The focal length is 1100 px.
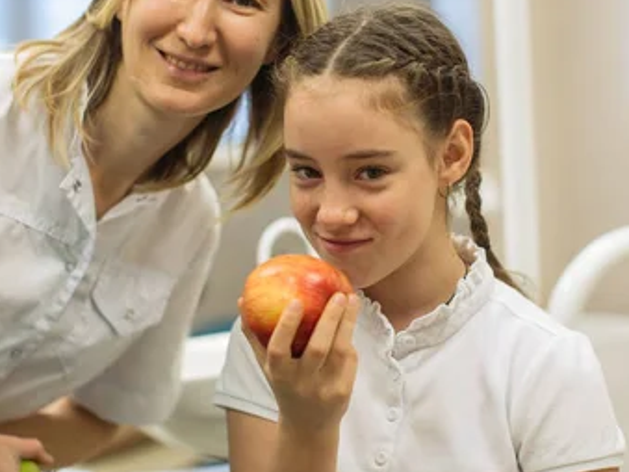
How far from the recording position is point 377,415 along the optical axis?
0.97 metres

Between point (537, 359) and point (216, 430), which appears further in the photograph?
point (216, 430)

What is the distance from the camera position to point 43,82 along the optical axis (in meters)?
1.21

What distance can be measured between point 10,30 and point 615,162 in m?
1.76

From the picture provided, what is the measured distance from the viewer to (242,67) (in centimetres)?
113

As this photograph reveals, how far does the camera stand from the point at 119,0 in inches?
44.8

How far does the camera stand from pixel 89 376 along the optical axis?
1.37m

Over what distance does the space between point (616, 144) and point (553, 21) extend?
40 cm

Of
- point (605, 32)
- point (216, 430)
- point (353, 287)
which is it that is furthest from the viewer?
point (605, 32)

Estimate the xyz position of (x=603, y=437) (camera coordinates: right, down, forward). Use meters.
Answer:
(0.24, 0.17, 0.92)

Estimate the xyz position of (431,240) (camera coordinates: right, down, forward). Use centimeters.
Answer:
(11, 0, 100)

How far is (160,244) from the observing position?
1324mm

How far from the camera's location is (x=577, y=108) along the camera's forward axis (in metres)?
2.93

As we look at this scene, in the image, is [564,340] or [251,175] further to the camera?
[251,175]

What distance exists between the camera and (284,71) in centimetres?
100

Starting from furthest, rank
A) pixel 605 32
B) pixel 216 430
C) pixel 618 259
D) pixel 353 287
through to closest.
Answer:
1. pixel 605 32
2. pixel 216 430
3. pixel 618 259
4. pixel 353 287

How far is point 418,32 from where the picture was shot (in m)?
0.98

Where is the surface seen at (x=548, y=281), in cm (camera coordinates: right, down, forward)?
(63, 12, 297)

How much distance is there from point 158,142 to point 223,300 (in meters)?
1.96

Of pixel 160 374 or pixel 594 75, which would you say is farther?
pixel 594 75

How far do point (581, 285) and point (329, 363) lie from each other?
489 mm

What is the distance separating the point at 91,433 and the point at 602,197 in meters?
1.75

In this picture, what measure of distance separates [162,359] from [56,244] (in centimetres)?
26
